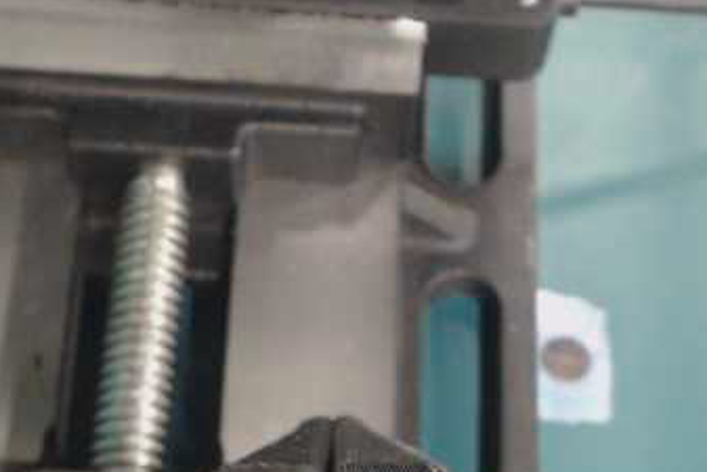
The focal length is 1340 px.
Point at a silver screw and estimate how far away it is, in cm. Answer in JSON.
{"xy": [141, 315], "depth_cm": 24.0}
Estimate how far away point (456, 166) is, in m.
0.302
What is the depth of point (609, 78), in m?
0.314
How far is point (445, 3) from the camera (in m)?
0.251
